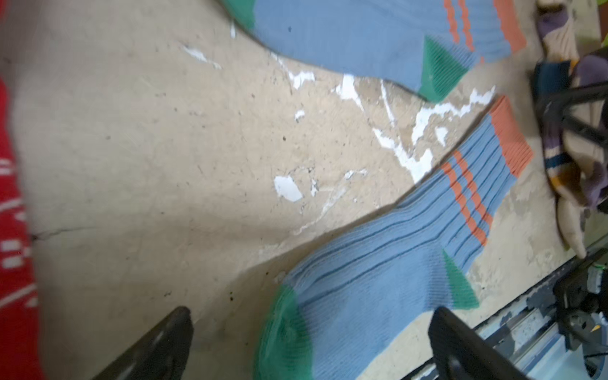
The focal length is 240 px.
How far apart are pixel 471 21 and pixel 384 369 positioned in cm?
27.0

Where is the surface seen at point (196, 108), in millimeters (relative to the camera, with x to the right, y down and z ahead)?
(-49, -35, 113)

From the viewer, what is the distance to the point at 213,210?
0.114 meters

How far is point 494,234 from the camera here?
22.3 centimetres

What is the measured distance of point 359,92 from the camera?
0.156 m

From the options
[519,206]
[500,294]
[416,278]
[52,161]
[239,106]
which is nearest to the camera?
[52,161]

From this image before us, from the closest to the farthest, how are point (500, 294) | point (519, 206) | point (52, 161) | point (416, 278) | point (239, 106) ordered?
point (52, 161) → point (239, 106) → point (416, 278) → point (500, 294) → point (519, 206)

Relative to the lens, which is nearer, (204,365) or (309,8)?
(204,365)

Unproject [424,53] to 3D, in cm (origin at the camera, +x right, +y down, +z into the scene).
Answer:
(8.7, -9.2, 16.9)

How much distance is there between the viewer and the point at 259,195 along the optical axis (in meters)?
0.124

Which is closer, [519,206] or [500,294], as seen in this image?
[500,294]

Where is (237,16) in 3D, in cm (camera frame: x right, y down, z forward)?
(-3.0, -7.5, 11.3)

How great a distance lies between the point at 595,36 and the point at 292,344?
680mm

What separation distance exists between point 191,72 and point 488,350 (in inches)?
5.82

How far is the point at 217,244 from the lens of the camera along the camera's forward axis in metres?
0.114

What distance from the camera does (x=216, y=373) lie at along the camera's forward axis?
11.2 cm

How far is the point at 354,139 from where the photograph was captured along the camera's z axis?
153mm

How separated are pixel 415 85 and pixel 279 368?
177mm

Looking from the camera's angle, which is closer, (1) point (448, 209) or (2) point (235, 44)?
(2) point (235, 44)

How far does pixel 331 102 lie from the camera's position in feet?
0.479

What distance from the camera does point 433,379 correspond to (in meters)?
0.176

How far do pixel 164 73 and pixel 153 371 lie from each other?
0.104 m

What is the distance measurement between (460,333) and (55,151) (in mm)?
152
